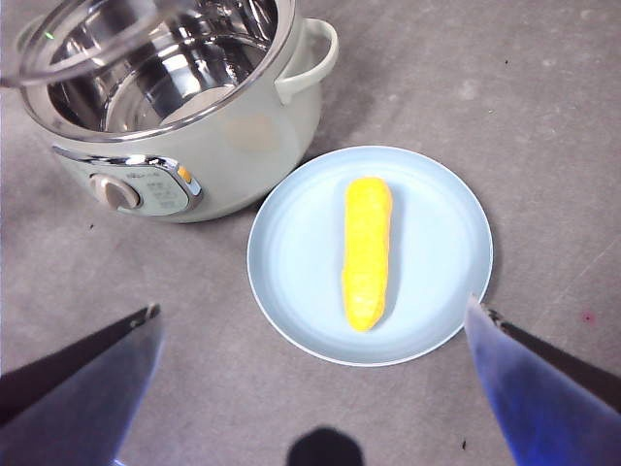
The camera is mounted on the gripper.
[request] depth of the surface at (x=101, y=43) relative to the surface at (x=606, y=273), how much more
Tell me briefly.
[reply] About 7.2 centimeters further away.
[request] camera to the surface at (x=386, y=168) distance pls
Tell me briefly.
[reply] Maybe 40.8 centimeters.
[request] Quick one: the plate near (x=291, y=292) nearer the lens than the surface at (x=11, y=38)? Return a boolean.
[reply] True
[request] How far is the cob near (x=366, y=252) from where the picture was taken? Answer in a sentence.
[reply] Its depth is about 34.5 centimeters.
[request] camera to the surface at (x=403, y=410) longer than camera to the surface at (x=485, y=255)? Return a boolean.
[reply] False
[request] At what distance from the camera does the surface at (x=602, y=316) appear? Tell me briefly.
[reply] 32.8 centimeters from the camera.
